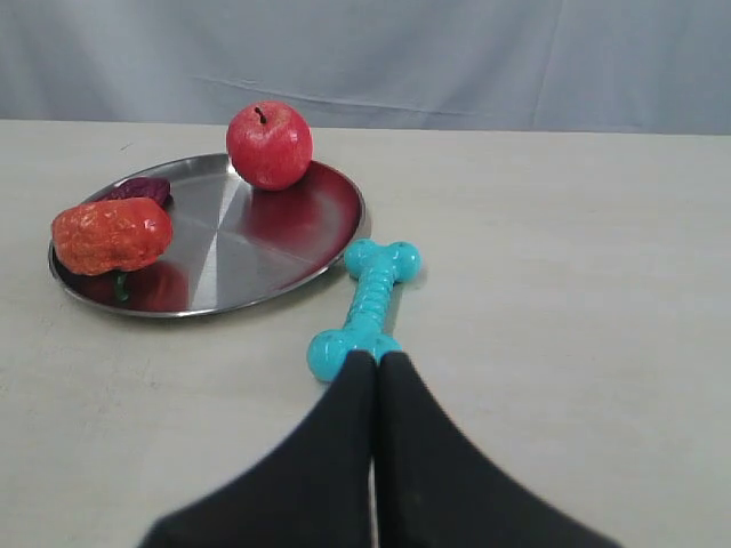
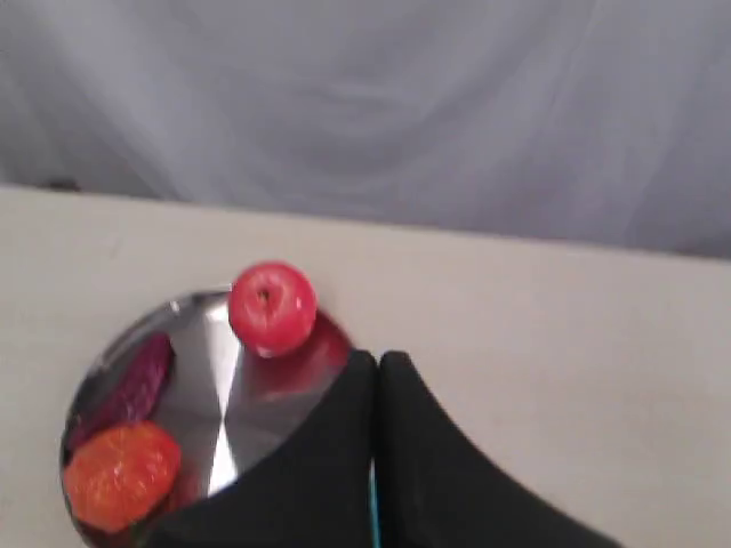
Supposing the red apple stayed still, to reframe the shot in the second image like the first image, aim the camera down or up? Down.
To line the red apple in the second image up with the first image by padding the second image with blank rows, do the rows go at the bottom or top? Bottom.
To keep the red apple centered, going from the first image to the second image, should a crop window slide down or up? Down.
